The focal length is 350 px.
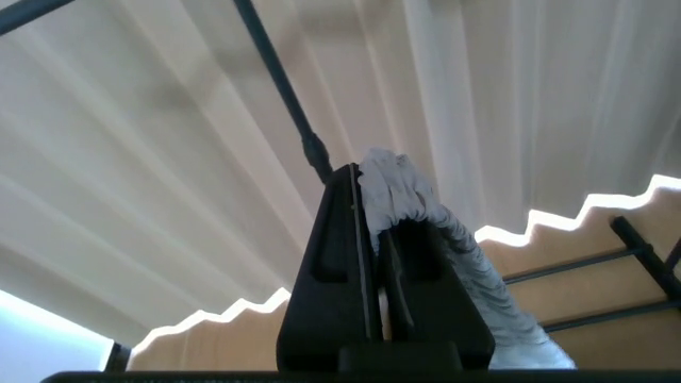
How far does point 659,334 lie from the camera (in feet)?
2.965

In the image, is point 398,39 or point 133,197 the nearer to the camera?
point 398,39

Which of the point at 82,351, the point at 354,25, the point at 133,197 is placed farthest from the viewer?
the point at 82,351

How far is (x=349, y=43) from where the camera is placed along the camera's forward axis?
1.959 ft

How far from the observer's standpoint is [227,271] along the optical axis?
108.7 cm

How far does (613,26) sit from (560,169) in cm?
36.8

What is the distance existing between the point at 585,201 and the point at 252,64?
39.20 inches

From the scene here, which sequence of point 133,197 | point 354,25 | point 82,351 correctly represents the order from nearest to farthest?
point 354,25 < point 133,197 < point 82,351

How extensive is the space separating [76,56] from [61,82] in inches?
2.51

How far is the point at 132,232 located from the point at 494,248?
3.689 feet

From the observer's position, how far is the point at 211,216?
2.957 feet

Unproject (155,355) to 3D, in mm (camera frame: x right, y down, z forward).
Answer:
(-726, 659, 1369)

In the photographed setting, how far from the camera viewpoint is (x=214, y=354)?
1279 millimetres

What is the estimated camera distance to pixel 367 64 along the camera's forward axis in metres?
0.624

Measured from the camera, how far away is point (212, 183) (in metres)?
0.822

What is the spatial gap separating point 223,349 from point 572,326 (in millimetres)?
1161

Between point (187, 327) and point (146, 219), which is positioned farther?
point (187, 327)

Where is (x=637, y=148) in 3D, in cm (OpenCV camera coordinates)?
(76.1, -10.8, 86.6)

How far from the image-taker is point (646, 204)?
1.069 metres

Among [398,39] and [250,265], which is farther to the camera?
[250,265]

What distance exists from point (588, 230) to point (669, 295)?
25.4 centimetres

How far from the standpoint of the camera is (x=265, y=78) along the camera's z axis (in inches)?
25.02

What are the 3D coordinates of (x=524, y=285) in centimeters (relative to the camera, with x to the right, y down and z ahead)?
(58.8, 29.8, 108.4)
